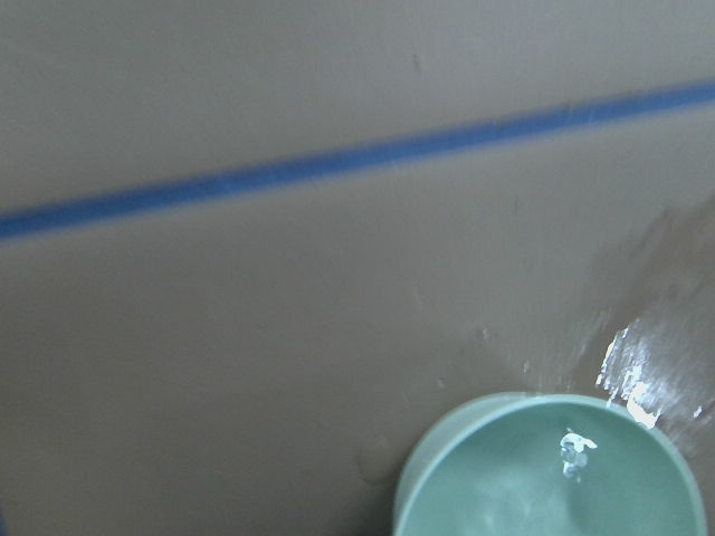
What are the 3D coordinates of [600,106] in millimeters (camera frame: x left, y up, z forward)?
(-105, 71, 225)

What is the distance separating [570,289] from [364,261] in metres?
0.092

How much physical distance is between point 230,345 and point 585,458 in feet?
0.523

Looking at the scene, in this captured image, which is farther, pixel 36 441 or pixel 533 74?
pixel 533 74

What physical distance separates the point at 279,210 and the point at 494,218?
0.296 feet

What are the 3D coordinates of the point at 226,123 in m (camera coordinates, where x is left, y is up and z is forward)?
(0.052, 0.058, 0.204)

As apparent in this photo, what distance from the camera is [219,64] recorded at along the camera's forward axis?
20.2cm

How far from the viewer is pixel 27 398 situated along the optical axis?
0.199 metres

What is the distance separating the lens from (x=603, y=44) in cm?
22.4

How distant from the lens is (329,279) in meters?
0.212

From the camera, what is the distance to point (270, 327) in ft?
0.689

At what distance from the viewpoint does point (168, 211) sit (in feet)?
0.665

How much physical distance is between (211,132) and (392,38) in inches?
3.23

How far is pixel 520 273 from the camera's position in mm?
224

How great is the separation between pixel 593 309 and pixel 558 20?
125mm

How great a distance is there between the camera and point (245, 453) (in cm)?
21.1

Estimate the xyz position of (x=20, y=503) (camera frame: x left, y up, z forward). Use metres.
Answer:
(0.131, -0.090, 0.200)

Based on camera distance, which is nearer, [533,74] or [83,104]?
[83,104]

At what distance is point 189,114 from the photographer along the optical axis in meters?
0.202

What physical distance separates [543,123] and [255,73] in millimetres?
122
